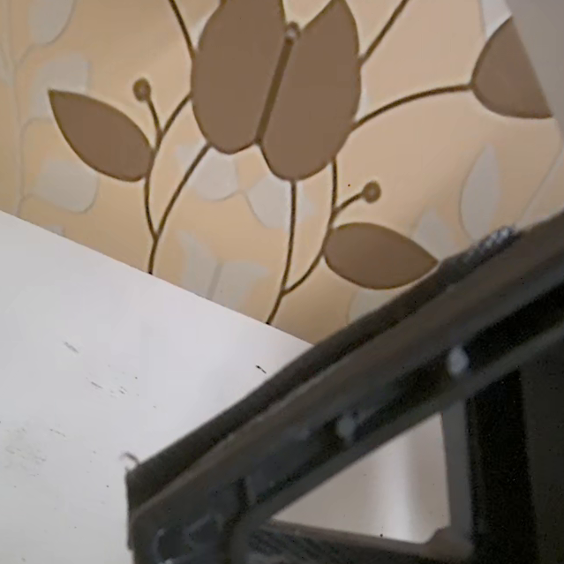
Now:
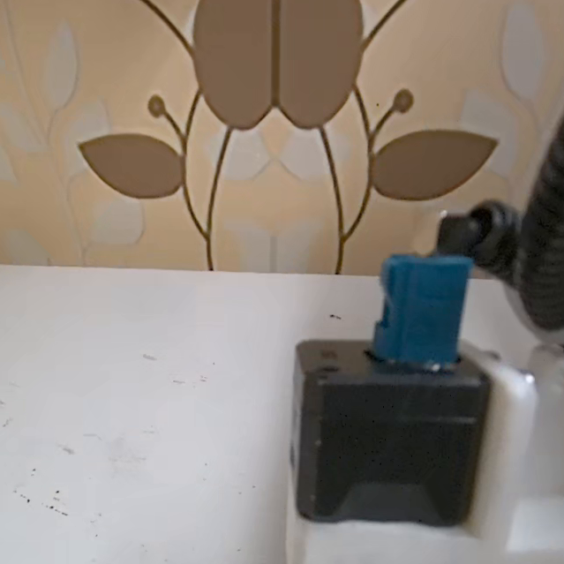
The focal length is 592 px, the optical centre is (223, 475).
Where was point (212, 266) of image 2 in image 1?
[152, 269]
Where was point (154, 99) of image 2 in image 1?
[141, 82]
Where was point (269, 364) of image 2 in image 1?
[192, 398]
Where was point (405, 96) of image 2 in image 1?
[374, 188]
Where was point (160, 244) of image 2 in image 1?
[105, 226]
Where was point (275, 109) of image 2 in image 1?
[256, 147]
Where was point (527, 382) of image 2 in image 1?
moved
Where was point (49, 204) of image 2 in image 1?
out of view
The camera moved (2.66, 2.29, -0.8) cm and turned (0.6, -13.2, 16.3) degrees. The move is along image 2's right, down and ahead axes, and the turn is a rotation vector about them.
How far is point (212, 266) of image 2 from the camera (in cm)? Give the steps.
Match in image 1: (152, 269)
Lens distortion: small, but non-square pixels can throw off triangulation
Estimated depth ≈ 65.6 cm
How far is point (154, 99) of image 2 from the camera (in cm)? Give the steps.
Match in image 1: (141, 82)
Lens distortion: small, but non-square pixels can throw off triangulation
Estimated depth ≈ 57.2 cm
